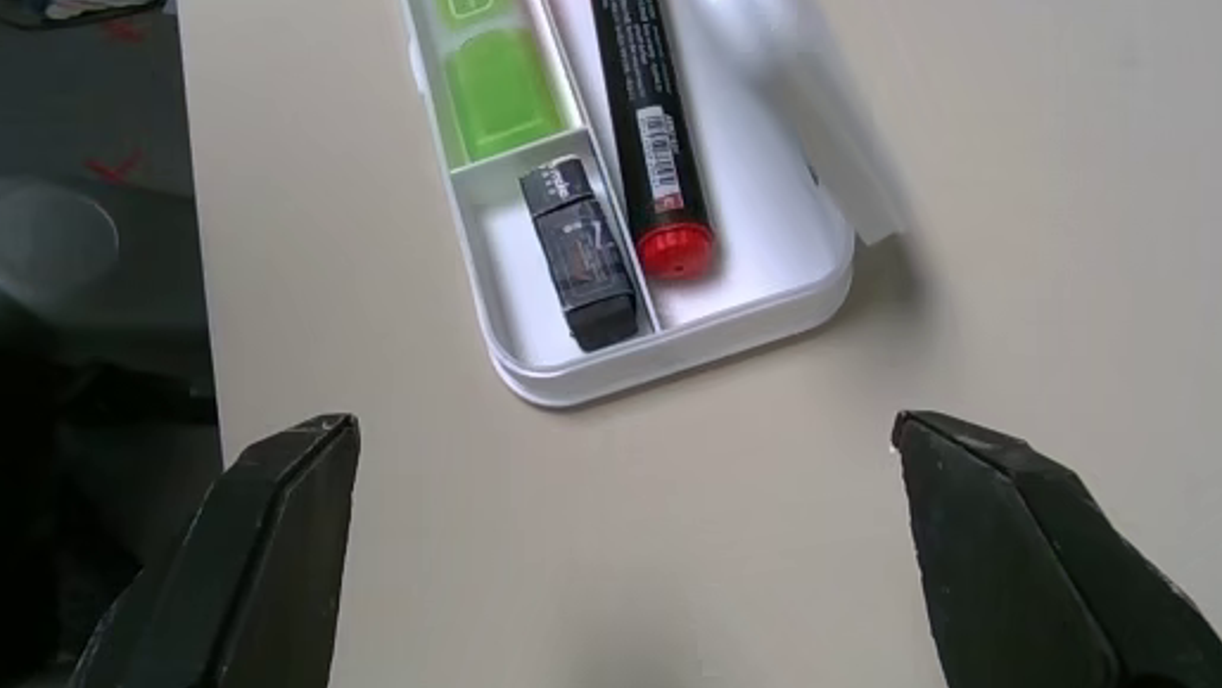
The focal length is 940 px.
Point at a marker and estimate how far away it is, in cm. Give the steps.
Location: (660, 181)
Edges: (607, 87), (675, 71)
Apparent span = sqrt((675 - 607)**2 + (87 - 71)**2) = 70 px
Actual span ~ 1.7 cm
Distance = focal length * actual span / apparent span = 940 * 1.7 / 70 = 22.8 cm
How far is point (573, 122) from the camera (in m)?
0.240
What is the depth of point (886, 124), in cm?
22.9
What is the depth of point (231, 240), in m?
0.254
